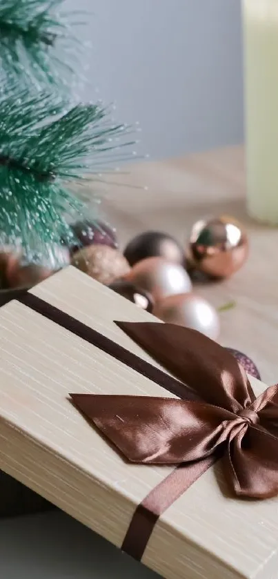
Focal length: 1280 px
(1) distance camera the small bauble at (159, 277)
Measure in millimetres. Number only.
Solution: 673
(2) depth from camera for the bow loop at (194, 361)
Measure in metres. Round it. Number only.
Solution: 0.58
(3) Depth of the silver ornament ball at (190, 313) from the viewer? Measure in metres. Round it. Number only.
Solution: 0.64
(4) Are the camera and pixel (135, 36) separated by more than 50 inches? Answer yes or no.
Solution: No.
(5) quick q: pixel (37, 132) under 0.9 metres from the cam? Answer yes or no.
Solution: Yes.
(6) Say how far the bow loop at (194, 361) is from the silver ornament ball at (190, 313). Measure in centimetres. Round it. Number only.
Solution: 7
